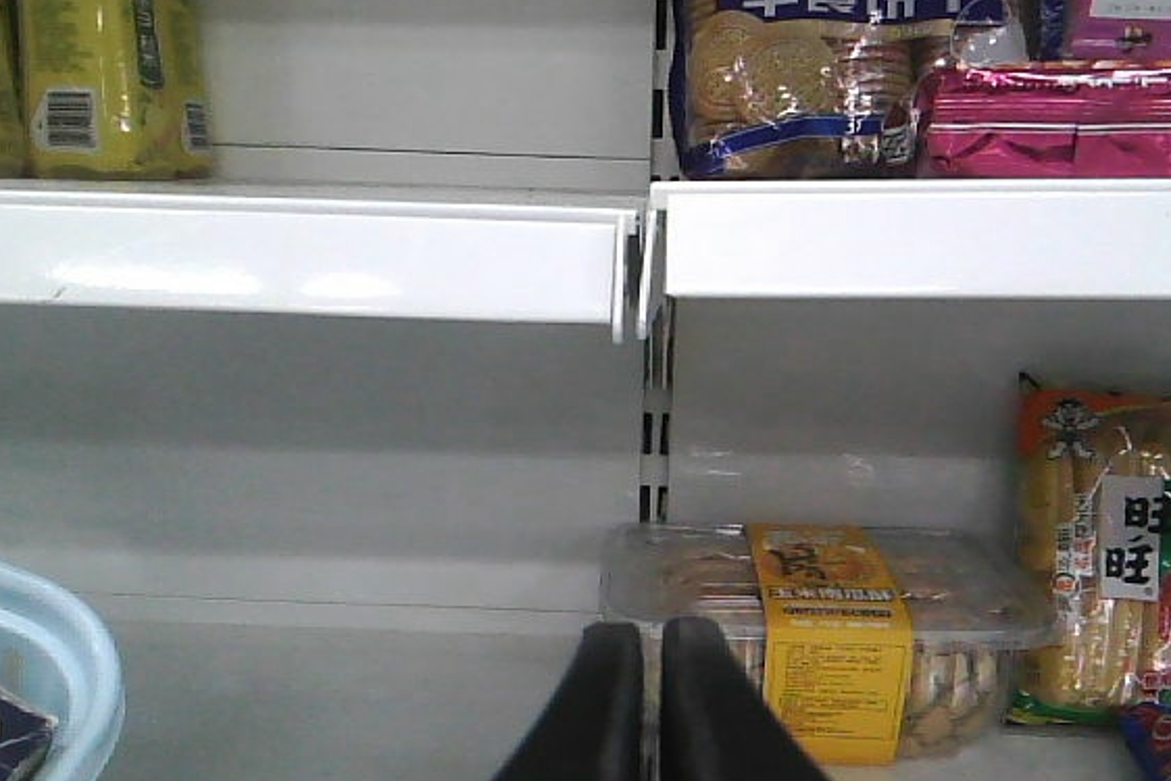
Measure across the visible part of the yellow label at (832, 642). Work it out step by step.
True size ≈ 7.2 cm
Endpoints: (767, 649), (912, 634)
Apparent size = √((912 - 767)² + (649 - 634)²) = 146 px
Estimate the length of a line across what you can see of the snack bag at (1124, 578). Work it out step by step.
True size ≈ 18.2 cm
Endpoints: (1117, 708), (1135, 394)
Apparent size = √((1135 - 1117)² + (708 - 394)²) = 315 px
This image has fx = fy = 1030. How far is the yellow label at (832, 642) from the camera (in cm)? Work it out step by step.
Distance from the camera = focal length × true size / apparent size = 1030 × 7.2 / 146 = 50.8 cm
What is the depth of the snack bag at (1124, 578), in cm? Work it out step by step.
Distance from the camera = focal length × true size / apparent size = 1030 × 18.2 / 315 = 59.5 cm
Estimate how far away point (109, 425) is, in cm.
68.3
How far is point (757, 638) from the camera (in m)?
0.520
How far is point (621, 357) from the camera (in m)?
0.654
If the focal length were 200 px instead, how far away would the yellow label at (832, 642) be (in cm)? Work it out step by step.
Distance from the camera = focal length × true size / apparent size = 200 × 7.2 / 146 = 9.9 cm
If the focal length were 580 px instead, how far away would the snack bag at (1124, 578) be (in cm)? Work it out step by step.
Distance from the camera = focal length × true size / apparent size = 580 × 18.2 / 315 = 33.5 cm
